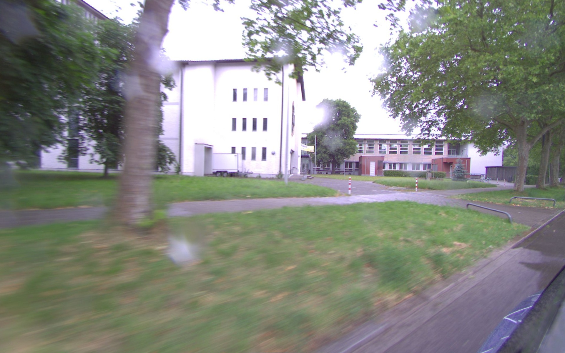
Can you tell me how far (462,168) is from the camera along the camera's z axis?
4718 cm

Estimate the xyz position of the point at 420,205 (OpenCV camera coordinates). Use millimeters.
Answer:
(5296, 1148, 10888)

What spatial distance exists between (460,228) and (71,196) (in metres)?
10.3

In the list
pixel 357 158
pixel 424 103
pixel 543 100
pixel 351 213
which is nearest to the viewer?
pixel 351 213

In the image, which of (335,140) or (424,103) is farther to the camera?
(335,140)

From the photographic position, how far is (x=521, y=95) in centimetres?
1639

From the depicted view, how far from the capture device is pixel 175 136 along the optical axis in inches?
1008

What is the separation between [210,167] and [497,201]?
75.4 feet

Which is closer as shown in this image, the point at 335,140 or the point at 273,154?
the point at 273,154

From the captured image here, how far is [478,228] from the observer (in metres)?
7.10

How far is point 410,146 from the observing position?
209 ft

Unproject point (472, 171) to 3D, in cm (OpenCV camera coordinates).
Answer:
(3620, -35, 5460)

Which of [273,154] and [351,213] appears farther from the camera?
[273,154]

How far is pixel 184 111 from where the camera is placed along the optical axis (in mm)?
25075

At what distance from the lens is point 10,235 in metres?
4.13

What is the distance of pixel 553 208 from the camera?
13.2 meters

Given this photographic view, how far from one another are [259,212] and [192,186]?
7110 millimetres

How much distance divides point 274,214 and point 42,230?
4.34 metres

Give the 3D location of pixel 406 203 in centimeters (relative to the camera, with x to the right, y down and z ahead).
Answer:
(490, 112, 1122)

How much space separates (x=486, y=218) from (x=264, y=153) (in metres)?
23.5

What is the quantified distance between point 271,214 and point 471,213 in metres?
6.52

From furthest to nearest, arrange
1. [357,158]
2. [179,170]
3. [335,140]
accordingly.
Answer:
[357,158] > [335,140] > [179,170]

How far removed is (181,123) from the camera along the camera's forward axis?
25.1 metres
